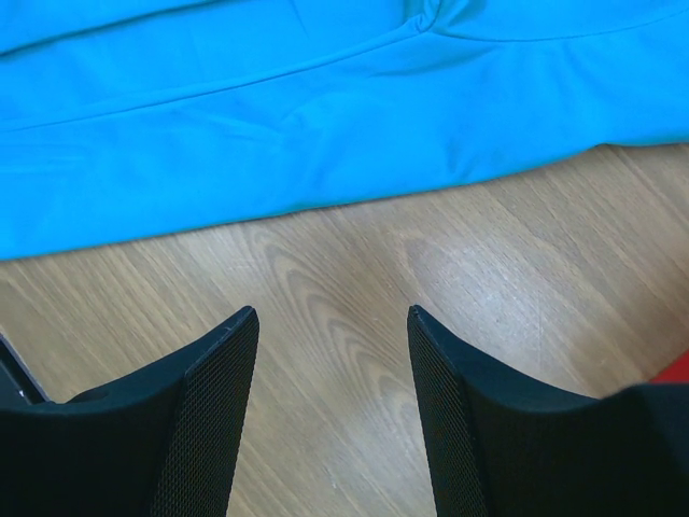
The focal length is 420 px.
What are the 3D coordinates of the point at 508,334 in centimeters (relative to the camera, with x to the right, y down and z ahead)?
(9.6, 4.4, 25.1)

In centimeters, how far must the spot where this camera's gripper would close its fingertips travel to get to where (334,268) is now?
11.6

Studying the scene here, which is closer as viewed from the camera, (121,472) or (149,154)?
(121,472)

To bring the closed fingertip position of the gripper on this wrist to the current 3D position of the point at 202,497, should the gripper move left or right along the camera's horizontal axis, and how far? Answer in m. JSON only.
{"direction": "left", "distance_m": 0.026}

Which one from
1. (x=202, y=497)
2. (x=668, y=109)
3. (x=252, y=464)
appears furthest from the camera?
(x=252, y=464)

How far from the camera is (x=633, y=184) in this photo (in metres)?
0.242

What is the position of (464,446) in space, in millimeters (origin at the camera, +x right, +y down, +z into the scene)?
(22, 34, 78)

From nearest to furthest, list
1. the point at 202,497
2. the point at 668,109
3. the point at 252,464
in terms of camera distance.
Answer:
the point at 202,497
the point at 668,109
the point at 252,464

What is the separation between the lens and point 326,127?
0.262m

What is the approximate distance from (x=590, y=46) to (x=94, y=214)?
1.063 feet

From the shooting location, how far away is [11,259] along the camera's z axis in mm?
291

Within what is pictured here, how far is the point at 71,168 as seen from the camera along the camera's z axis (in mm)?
282

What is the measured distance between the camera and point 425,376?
0.116m

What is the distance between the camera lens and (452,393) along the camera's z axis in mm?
86

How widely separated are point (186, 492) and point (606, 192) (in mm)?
258

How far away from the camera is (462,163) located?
0.253m

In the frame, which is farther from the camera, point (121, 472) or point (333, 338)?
point (333, 338)

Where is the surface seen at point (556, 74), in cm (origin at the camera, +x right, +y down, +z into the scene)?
(11.9, -10.6, 23.9)

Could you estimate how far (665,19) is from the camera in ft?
0.766

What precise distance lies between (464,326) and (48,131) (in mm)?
304

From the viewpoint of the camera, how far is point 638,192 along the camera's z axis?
242 millimetres

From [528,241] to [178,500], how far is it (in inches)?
8.93

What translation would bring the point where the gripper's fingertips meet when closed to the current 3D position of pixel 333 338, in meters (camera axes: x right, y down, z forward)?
(-0.003, 0.029, 0.115)

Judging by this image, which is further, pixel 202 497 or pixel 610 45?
pixel 610 45

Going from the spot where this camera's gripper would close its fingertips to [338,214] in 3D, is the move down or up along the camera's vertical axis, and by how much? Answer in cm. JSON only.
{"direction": "up", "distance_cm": 4.8}

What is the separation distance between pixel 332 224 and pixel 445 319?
0.090m

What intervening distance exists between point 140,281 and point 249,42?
0.171 meters
